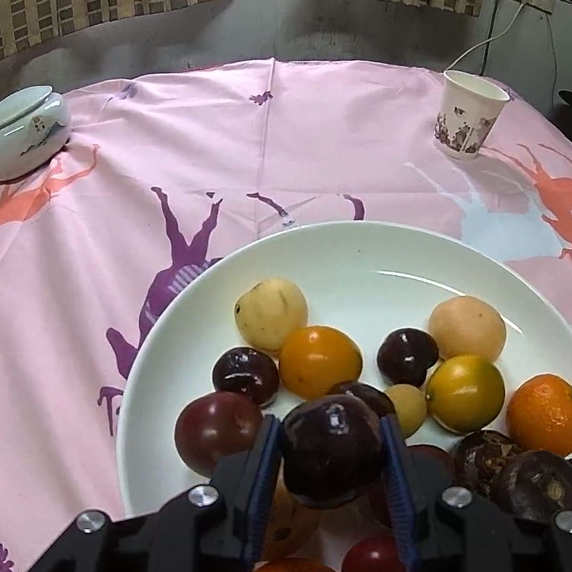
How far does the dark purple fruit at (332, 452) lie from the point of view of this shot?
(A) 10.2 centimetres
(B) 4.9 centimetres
A
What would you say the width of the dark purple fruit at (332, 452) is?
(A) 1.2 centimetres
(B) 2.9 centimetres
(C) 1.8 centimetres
B
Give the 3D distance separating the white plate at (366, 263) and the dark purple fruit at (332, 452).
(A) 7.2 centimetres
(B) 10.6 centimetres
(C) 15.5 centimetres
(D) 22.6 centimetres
C
